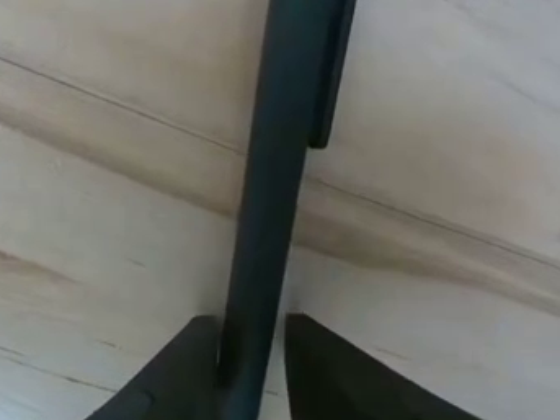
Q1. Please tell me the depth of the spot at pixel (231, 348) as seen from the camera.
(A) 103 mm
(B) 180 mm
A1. A

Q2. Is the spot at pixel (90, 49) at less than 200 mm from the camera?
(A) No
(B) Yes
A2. B

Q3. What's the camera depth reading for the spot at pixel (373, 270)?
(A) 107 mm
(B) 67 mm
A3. A

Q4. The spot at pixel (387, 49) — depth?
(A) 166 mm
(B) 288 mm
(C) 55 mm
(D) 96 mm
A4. D

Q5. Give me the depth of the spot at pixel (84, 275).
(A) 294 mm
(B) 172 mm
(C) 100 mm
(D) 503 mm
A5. C

